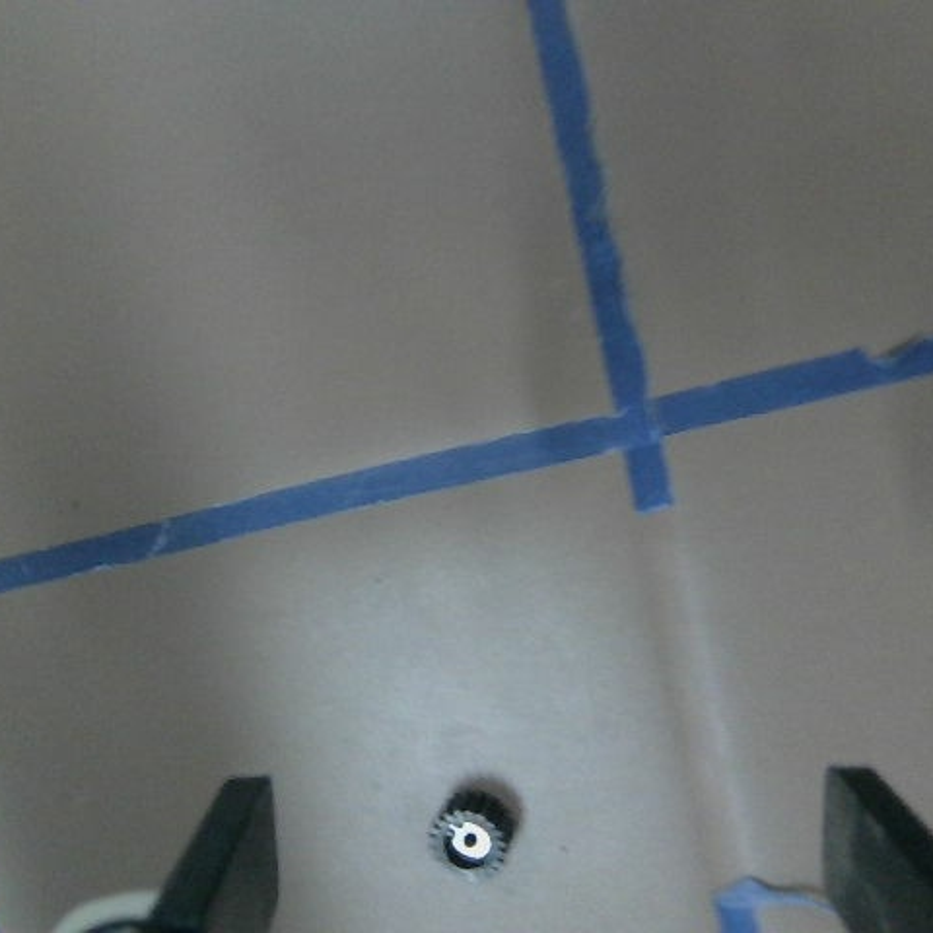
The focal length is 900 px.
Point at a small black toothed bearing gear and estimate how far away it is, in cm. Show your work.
Position in the image: (475, 827)
Endpoints: (442, 811), (506, 851)
Size in pixels = sqrt((506 - 442)^2 + (851 - 811)^2) = 75 px
True size ≈ 2.1 cm
Depth = focal length * true size / size in pixels = 900 * 2.1 / 75 = 25.2 cm
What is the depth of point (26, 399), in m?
0.266
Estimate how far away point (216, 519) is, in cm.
25.6
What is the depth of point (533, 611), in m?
0.239
